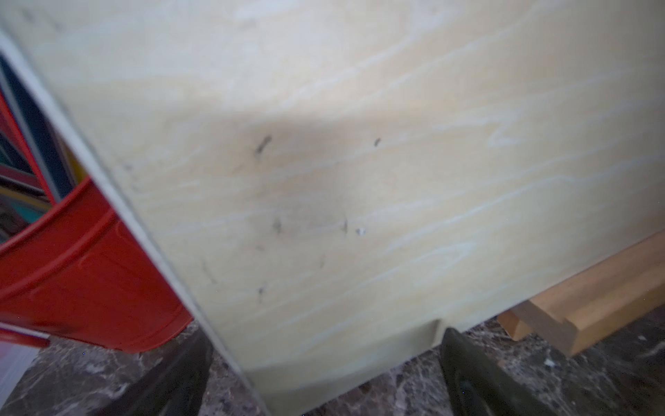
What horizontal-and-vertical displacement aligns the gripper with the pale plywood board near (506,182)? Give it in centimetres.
right by 5.9cm / up by 6.0cm
